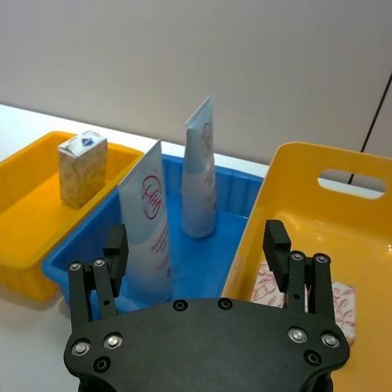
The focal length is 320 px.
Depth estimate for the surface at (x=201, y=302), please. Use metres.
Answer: Approx. 0.120 metres
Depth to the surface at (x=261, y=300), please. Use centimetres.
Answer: Approx. 34.9 centimetres
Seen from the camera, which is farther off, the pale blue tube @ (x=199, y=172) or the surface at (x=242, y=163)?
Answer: The surface at (x=242, y=163)
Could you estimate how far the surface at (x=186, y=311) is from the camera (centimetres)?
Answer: Approx. 11.6 centimetres
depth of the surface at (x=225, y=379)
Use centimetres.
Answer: Approx. 9.1 centimetres
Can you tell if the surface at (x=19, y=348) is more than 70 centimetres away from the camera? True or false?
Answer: False
